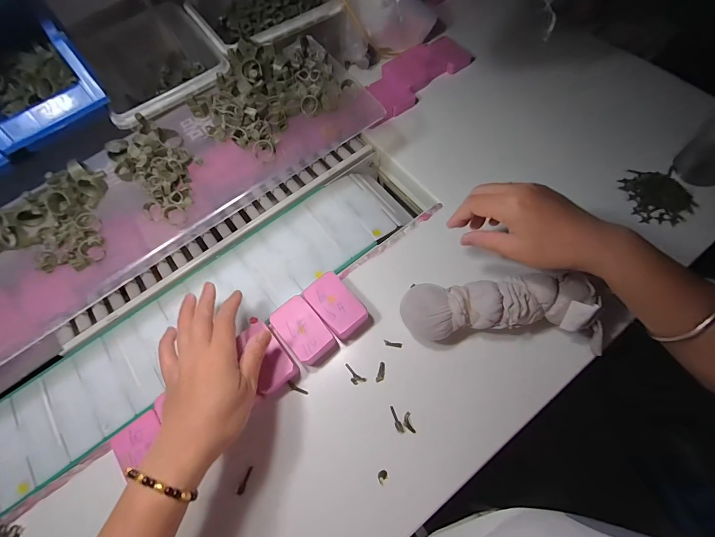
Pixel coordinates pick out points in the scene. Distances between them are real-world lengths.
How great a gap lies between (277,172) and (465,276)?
0.31 m

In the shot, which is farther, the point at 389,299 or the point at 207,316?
the point at 389,299

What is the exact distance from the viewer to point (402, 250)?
0.45 metres

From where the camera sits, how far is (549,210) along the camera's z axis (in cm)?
30.0

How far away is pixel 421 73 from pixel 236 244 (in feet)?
1.34

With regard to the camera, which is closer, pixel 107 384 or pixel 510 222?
pixel 510 222

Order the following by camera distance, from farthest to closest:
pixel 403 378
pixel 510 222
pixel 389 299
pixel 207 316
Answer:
pixel 389 299
pixel 403 378
pixel 207 316
pixel 510 222

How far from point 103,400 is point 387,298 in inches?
13.76

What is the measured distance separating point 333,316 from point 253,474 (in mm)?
184

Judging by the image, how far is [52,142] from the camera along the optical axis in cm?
60.6

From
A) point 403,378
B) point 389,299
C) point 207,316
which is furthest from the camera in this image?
point 389,299

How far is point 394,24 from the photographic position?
55.3 centimetres

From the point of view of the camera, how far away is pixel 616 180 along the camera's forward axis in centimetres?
47.4

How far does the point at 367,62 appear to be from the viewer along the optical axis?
1.920ft

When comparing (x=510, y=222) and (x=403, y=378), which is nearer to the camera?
(x=510, y=222)

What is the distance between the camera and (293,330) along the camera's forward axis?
388 millimetres

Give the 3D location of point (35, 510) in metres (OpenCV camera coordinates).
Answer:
(-0.337, 0.253, 0.360)

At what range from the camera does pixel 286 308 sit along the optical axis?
399mm

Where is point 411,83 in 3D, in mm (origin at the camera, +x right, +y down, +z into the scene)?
(87, -302, 563)

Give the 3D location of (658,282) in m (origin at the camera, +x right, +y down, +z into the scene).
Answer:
(0.250, 0.011, 0.286)

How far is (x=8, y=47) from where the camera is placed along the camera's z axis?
40.0 cm

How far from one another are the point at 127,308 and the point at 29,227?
0.437ft

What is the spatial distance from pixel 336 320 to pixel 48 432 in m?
0.34
